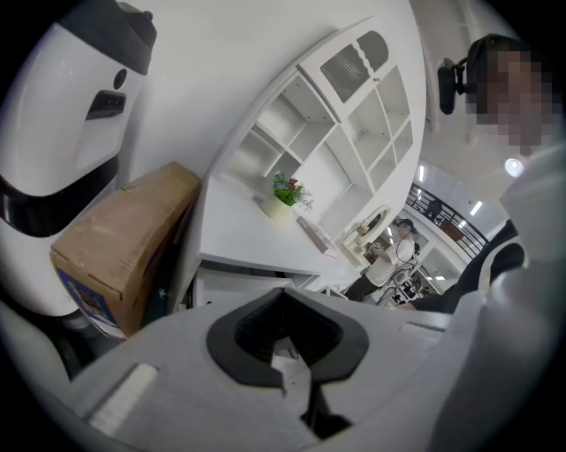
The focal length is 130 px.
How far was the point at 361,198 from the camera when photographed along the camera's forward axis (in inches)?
40.85

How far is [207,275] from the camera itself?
29.1 cm

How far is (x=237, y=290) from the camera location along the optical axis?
378 millimetres

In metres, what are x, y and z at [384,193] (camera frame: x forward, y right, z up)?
(1.541, 1.358, 0.412)

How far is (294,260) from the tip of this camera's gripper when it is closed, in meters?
0.284

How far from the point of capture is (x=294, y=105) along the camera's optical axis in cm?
56.9

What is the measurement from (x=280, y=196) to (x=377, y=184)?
0.923 meters

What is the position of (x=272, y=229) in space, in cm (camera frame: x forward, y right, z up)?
(46.2, -3.9, -1.8)

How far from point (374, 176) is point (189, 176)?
4.266ft

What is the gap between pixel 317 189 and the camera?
1030 millimetres

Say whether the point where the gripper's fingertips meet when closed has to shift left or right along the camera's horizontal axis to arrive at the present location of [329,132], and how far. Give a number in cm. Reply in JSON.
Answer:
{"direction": "right", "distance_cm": 19.6}

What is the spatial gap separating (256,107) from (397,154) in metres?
1.193

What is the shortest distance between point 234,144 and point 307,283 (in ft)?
1.907

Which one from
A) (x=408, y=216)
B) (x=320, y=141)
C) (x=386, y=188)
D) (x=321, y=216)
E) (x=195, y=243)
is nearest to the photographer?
(x=195, y=243)

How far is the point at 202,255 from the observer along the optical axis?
0.197 m

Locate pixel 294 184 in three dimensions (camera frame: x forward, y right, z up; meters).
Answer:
(0.506, 0.039, 0.153)

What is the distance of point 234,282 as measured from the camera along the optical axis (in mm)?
352

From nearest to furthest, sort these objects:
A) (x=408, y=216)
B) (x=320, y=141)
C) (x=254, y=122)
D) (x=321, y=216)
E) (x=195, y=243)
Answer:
(x=195, y=243)
(x=254, y=122)
(x=320, y=141)
(x=321, y=216)
(x=408, y=216)

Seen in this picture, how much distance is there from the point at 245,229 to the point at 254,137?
57.9 cm

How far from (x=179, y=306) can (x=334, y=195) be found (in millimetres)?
1248

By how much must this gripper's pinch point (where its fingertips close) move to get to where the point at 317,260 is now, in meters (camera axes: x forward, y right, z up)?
(0.406, 0.128, -0.096)

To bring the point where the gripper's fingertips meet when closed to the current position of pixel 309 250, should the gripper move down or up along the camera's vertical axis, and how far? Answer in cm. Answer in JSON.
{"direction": "down", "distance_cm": 5.7}

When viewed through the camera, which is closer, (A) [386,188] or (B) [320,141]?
(B) [320,141]

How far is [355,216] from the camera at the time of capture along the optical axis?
1.041 metres

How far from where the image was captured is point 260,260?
0.283 meters

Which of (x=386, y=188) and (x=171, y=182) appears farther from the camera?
(x=386, y=188)
